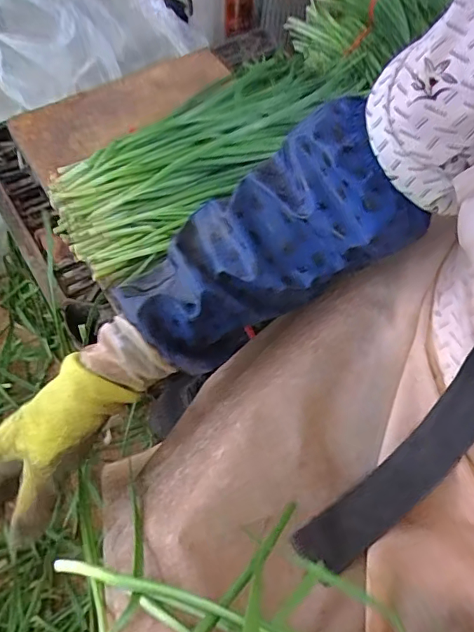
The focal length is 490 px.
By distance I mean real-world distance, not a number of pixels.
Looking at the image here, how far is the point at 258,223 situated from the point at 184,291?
0.231 feet

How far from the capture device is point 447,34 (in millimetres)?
245

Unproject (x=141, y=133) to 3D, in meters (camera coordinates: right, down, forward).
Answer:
(-0.095, -0.183, 0.492)

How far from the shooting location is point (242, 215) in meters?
0.338

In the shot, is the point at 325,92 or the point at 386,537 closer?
the point at 386,537

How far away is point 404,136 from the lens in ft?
0.903

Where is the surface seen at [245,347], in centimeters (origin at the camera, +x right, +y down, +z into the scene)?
(0.7, 2.7, 42.1)

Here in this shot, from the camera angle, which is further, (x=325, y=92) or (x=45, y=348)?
(x=45, y=348)

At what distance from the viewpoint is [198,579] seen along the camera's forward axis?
11.21 inches

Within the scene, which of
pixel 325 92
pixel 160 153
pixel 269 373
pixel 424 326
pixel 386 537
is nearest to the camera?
pixel 386 537

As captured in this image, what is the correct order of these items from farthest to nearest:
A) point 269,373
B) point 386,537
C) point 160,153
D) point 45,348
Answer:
point 45,348 > point 160,153 > point 269,373 > point 386,537

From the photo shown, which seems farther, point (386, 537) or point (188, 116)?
point (188, 116)

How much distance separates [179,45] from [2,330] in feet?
1.843

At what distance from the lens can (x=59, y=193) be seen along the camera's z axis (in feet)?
1.549

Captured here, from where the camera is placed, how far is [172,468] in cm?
35.4

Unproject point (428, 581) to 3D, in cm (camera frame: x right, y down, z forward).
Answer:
(10.9, 15.1, 27.9)

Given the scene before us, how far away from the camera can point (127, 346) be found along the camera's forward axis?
34.4cm

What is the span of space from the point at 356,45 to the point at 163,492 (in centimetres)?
71.0

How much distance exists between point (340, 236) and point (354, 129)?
2.57 inches

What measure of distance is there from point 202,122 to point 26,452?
361mm

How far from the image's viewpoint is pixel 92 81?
2.726 ft

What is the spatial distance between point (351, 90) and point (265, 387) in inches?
16.56

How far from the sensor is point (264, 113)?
0.524 m
